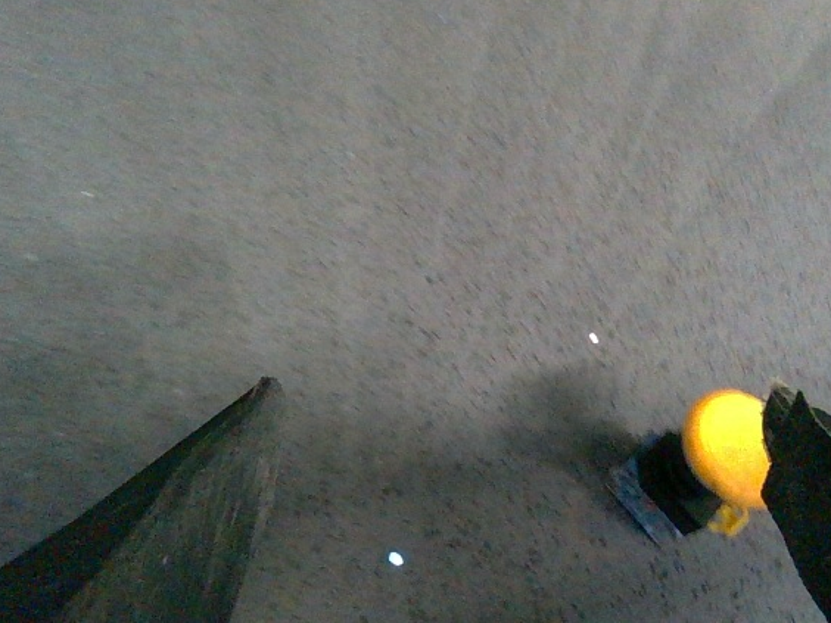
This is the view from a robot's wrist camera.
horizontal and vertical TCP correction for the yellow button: Right: 7.2 centimeters, then down: 6.7 centimeters
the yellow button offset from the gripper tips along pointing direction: 5.6 centimeters
